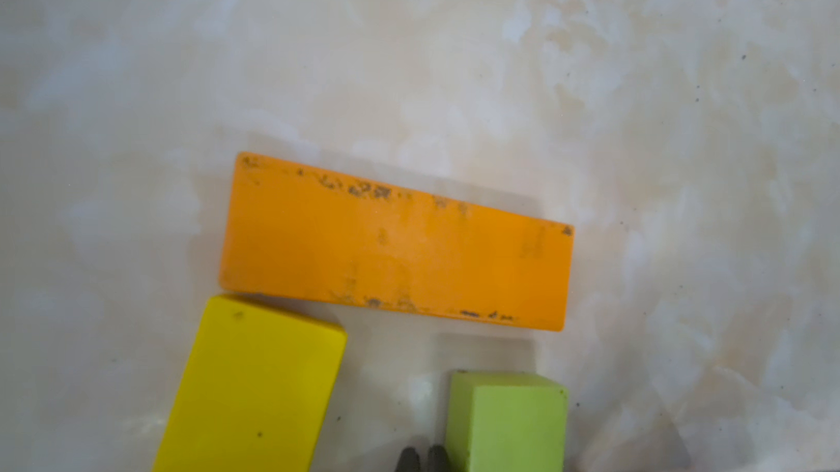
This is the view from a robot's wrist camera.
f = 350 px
Q1. Need depth of the lime green block seen at 508,469 from the camera.
A1. 0.085 m.

Q2. Need depth of the orange block seen at 396,242 from the camera.
A2. 0.083 m.

Q3. Need depth of the yellow block seen at 239,441 from the camera.
A3. 0.073 m.

Q4. What does the orange block seen at 396,242 measure lengthwise?
A4. 0.085 m.

Q5. I'd like to know the width of the orange block seen at 396,242.
A5. 0.027 m.

